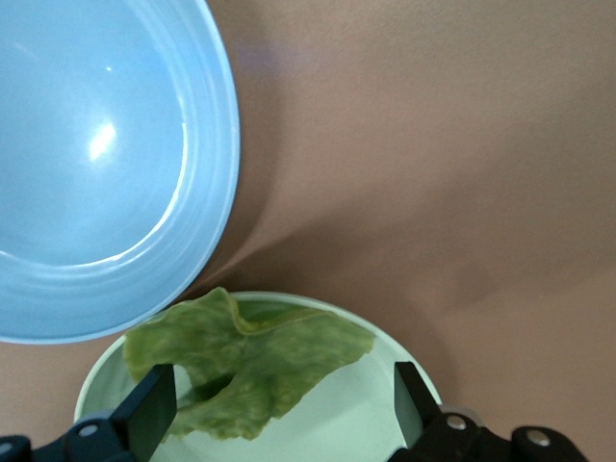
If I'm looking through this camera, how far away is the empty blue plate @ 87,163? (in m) Estimated at 0.172m.
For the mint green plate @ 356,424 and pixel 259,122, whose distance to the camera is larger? The mint green plate @ 356,424 is farther.
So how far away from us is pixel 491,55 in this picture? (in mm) That's 156mm.
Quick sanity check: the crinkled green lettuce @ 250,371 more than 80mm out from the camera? Yes
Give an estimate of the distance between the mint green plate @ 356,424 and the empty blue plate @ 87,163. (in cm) It comes to 19.9cm.
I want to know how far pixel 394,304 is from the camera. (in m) Roughly 0.195m.
